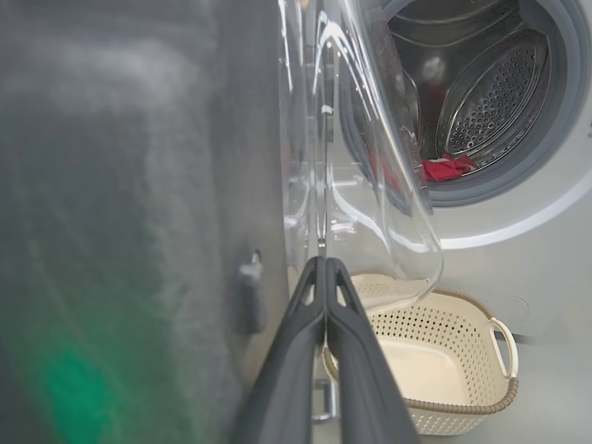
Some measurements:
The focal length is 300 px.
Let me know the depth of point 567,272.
45.7 centimeters
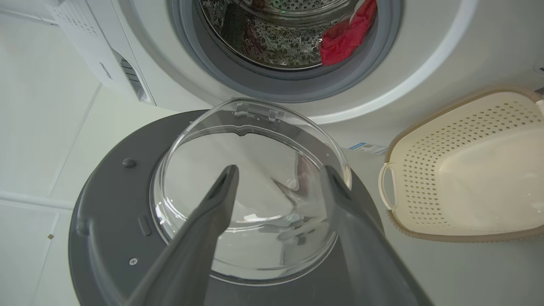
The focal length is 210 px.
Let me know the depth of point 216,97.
46.6 centimeters
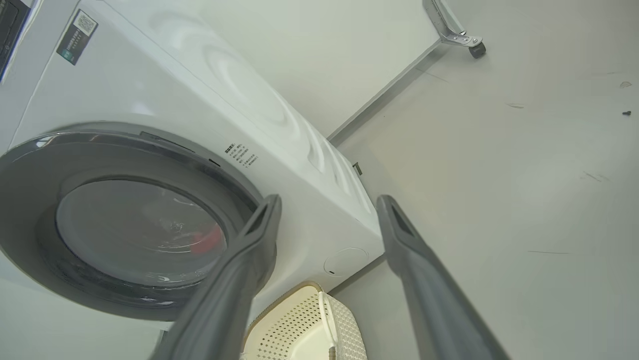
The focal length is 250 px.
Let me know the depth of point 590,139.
44.7 centimeters
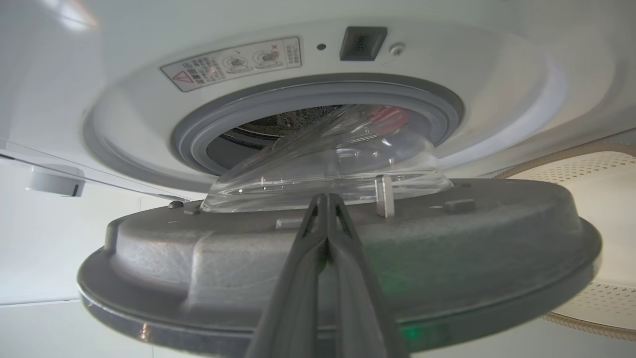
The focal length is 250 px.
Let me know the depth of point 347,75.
14.0 centimeters
